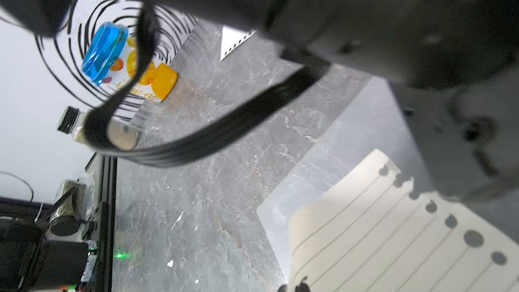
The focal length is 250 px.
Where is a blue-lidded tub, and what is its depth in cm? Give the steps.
Pixel: (111, 34)
Endpoints: (91, 79), (117, 25)
Span in pixels = sqrt((117 - 91)**2 + (79 - 25)**2) = 60 px
Actual span ~ 8.4 cm
Depth = focal length * actual span / span in pixels = 250 * 8.4 / 60 = 35.0 cm
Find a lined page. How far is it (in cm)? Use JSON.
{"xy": [437, 262], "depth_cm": 12.8}
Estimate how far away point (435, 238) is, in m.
0.131
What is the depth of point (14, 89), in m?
0.470
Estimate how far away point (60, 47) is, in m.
0.461
